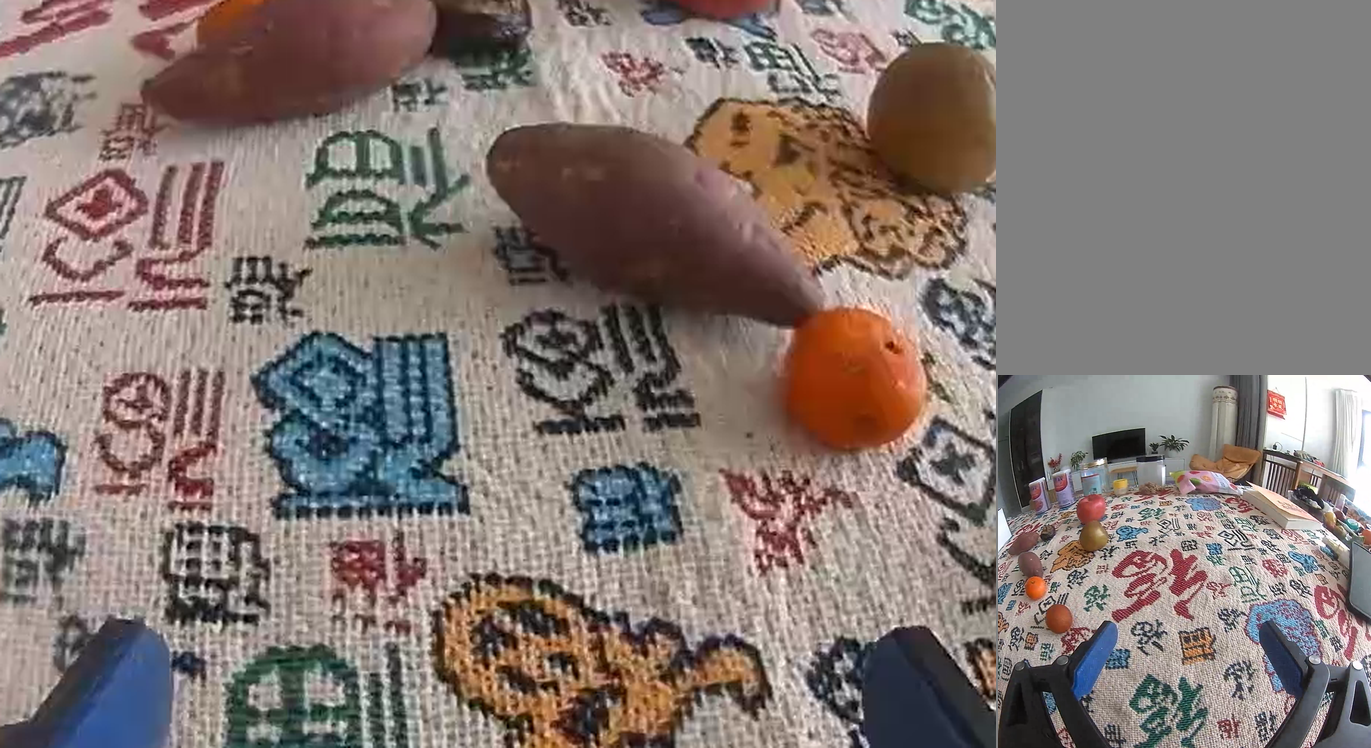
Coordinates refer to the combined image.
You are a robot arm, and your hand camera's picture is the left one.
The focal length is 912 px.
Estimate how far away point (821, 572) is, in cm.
17.7
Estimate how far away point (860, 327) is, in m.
0.190
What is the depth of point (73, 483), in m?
0.176
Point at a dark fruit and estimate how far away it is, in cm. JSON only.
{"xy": [480, 9], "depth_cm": 28.2}
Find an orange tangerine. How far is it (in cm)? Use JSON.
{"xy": [852, 378], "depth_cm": 18.6}
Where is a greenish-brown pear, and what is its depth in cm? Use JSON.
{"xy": [937, 115], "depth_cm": 24.7}
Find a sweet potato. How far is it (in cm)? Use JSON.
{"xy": [649, 226], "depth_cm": 20.5}
